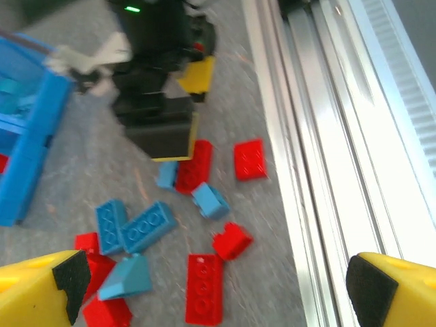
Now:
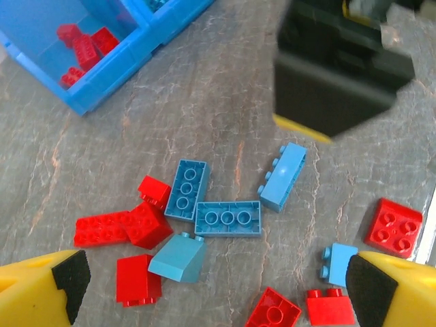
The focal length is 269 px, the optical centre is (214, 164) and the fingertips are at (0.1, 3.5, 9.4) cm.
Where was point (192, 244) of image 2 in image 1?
[129, 261]
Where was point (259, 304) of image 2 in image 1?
[189, 270]
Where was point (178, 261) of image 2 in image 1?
[118, 279]
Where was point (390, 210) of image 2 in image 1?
[241, 149]
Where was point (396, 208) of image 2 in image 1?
[245, 145]
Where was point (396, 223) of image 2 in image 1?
[248, 155]
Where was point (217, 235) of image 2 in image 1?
[146, 243]
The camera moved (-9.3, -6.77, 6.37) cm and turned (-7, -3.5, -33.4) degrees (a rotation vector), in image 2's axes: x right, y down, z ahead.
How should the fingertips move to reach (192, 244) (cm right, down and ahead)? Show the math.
In image 1: (129, 261)
Lens distortion: small
Without the rotation = (129, 261) rotated by (7, 3.5, 33.4) degrees = (119, 171)
Parallax in x = 119 - 192 = -73 px
Pixels from centre = 119 - 214 = -95 px
Depth = (focal length × move right - pixels from centre × move ahead) / parallax = (269 × (-9.3) - (-95) × 6.37) / (-73) = (-2501.7 - (-605.15)) / (-73) = -1896.55 / (-73) = 26.0 cm
Right of the camera = (x - centre x) × depth / focal length = (192 - 214) × 26.0 / 269 = -2.1 cm
Down from the camera = (y - centre y) × depth / focal length = (244 - 164) × 26.0 / 269 = 7.7 cm
Offset = (right, down, depth) - fingertips = (-2.1, 7.7, 26.0) - (0.1, 3.5, 9.4) = (-2.2, 4.2, 16.6) cm
Between the fingers? no
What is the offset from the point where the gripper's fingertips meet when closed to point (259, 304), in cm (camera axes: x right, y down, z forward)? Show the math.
In image 1: (189, 270)
Lens distortion: small
Without the rotation = (189, 270) rotated by (7, 3.5, 33.4) degrees = (162, 210)
Parallax in x = 162 - 259 = -97 px
Pixels from centre = 162 - 214 = -52 px
Depth = (focal length × move right - pixels from centre × move ahead) / parallax = (269 × (-9.3) - (-52) × 6.37) / (-97) = (-2501.7 - (-331.24)) / (-97) = -2170.46 / (-97) = 22.4 cm
Right of the camera ≈ 3.8 cm
Down from the camera ≈ 11.8 cm
Offset = (right, down, depth) - fingertips = (3.8, 11.8, 22.4) - (0.1, 3.5, 9.4) = (3.7, 8.3, 13.0) cm
Between the fingers? no
